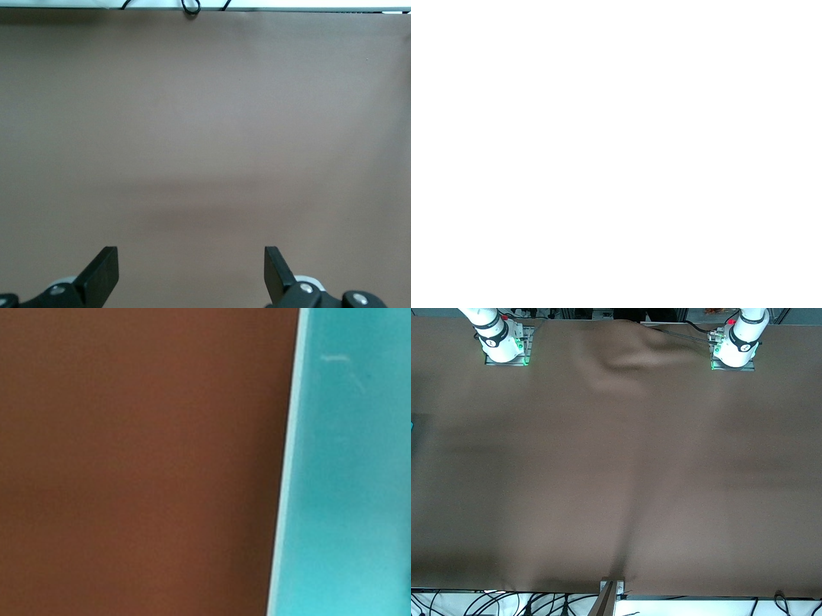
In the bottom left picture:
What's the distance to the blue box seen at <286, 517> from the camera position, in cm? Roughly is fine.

Somewhere near 31 cm.

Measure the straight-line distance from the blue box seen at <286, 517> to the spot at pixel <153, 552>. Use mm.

I'd say 145 mm.

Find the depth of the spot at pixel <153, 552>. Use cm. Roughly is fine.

Approximately 43 cm.

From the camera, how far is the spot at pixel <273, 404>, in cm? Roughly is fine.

39 cm or so.

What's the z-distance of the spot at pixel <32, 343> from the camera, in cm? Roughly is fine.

Depth: 41 cm.

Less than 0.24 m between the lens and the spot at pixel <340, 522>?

No

